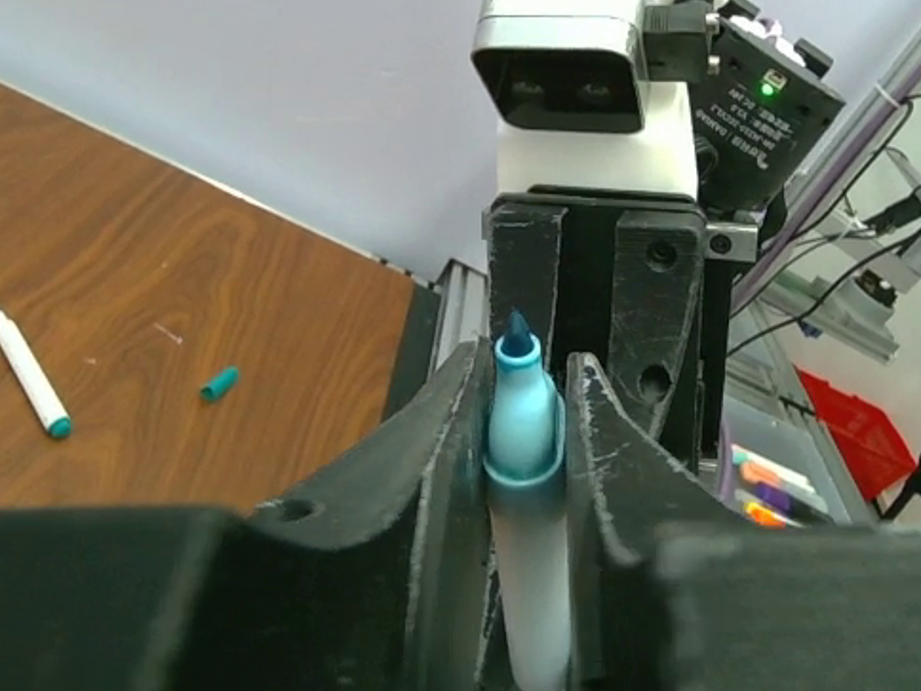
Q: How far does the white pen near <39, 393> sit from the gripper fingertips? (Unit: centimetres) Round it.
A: 45 cm
